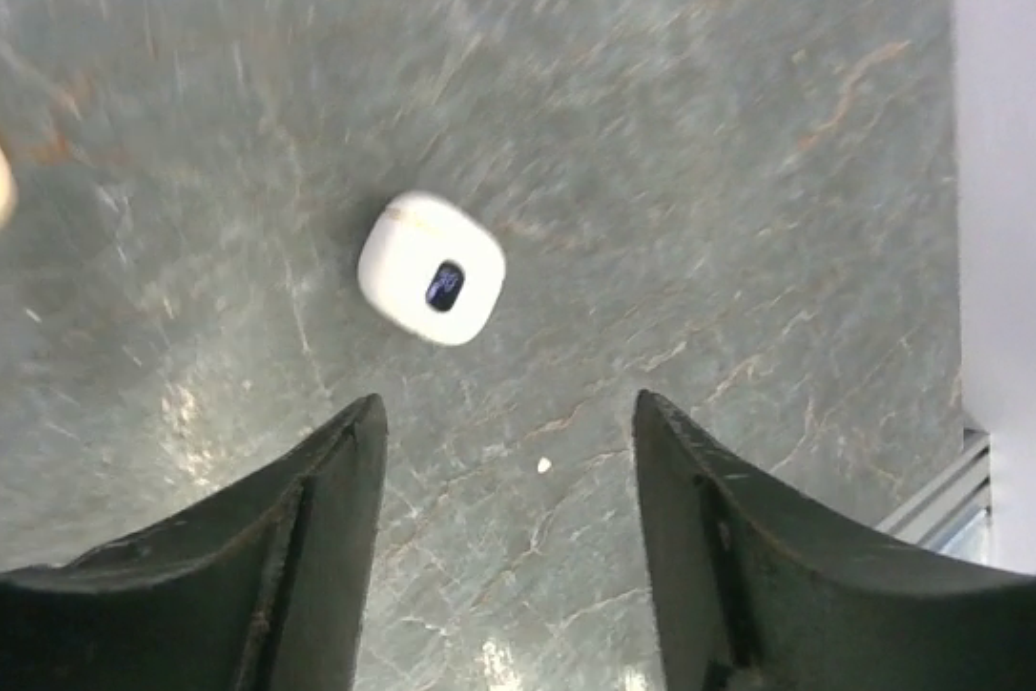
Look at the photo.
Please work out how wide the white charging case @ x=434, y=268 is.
About 5.2 centimetres
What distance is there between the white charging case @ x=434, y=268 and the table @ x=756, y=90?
About 24.8 centimetres
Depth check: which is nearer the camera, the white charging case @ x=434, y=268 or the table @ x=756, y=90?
The white charging case
